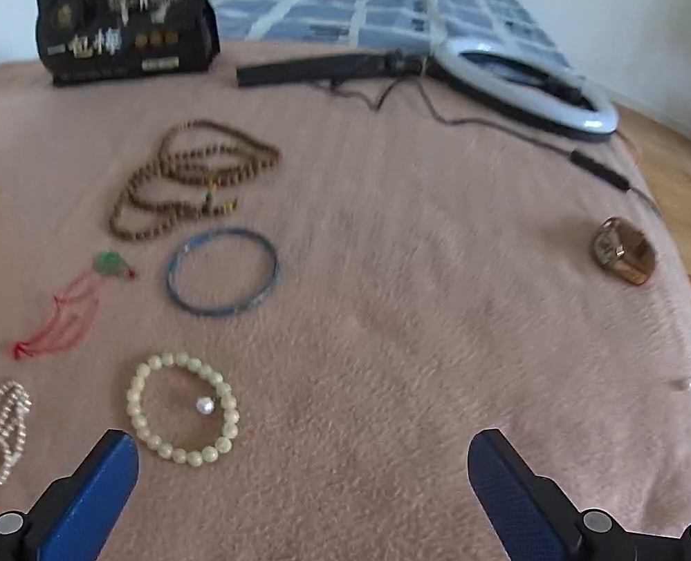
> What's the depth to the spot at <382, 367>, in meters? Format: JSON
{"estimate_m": 0.220}
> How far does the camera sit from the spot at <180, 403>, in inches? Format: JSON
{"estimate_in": 7.8}
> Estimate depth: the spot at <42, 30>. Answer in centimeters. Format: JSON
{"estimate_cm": 37.3}
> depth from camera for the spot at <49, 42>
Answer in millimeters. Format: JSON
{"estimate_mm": 384}
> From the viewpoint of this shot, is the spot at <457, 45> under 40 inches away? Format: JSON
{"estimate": true}
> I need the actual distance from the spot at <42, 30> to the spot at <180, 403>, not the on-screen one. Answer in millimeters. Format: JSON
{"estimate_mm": 523}
